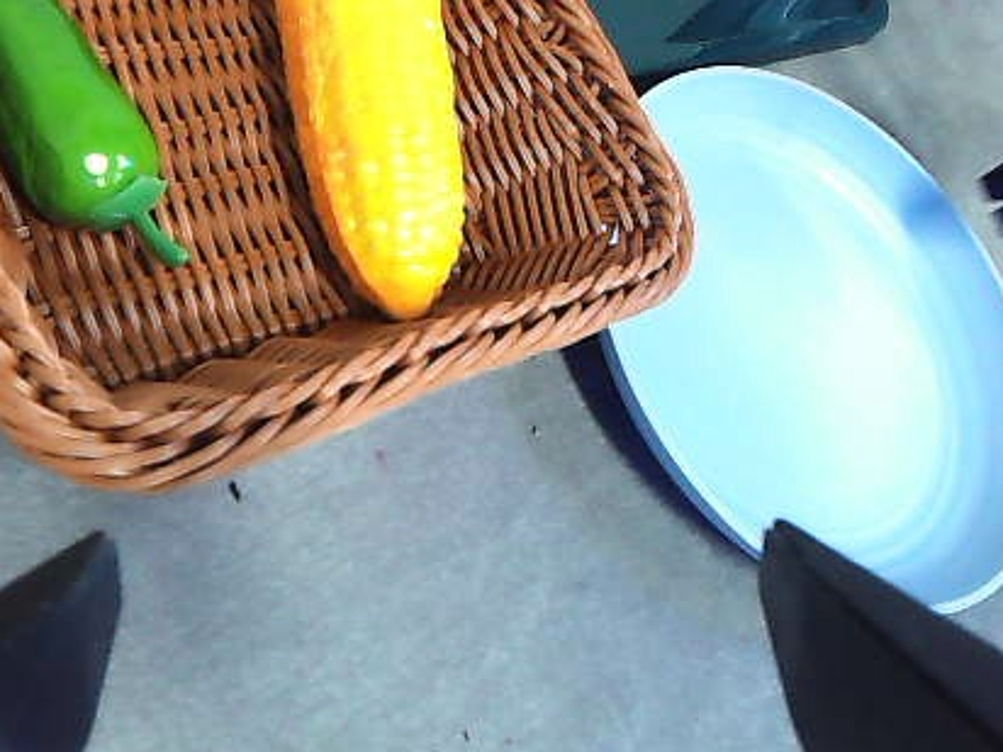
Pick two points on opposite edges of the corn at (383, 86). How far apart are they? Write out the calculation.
True span ≈ 4.6 cm
Endpoints: (287, 99), (454, 77)
Span in pixels = √((454 - 287)² + (99 - 77)²) = 168 px
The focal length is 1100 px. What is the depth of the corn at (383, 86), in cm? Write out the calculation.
Depth = focal length × true span / span in pixels = 1100 × 4.6 / 168 = 30.1 cm
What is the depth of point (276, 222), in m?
0.305
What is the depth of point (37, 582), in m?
0.106
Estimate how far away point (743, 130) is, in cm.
43.2
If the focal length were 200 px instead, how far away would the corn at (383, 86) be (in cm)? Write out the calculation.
Depth = focal length × true span / span in pixels = 200 × 4.6 / 168 = 5.5 cm
